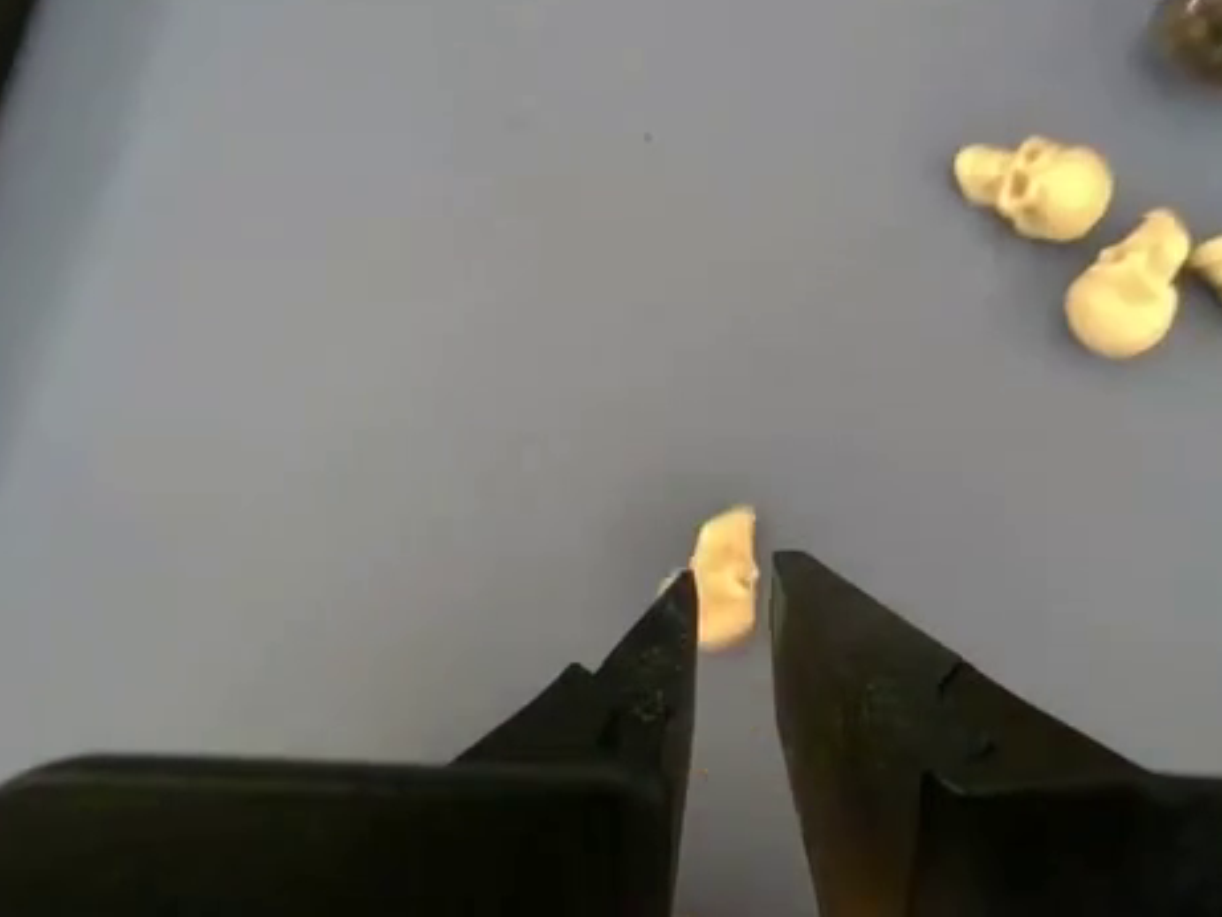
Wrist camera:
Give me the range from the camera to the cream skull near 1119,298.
138 millimeters

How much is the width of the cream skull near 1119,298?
16 millimeters

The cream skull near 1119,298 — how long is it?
23 millimeters

